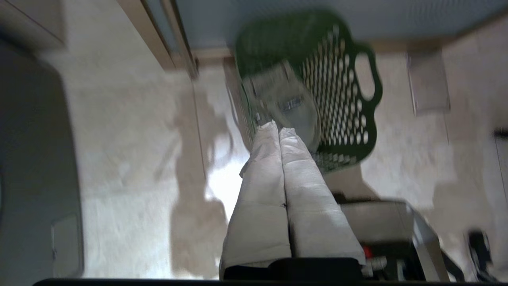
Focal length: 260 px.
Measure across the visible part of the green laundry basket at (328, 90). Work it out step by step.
Physical span ≈ 38.3 cm
Edges: (267, 19), (374, 143)
Span in the image = sqrt((374 - 267)^2 + (143 - 19)^2) = 164 px
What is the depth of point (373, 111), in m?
0.569
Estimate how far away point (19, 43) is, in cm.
68.0
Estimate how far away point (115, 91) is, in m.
0.826
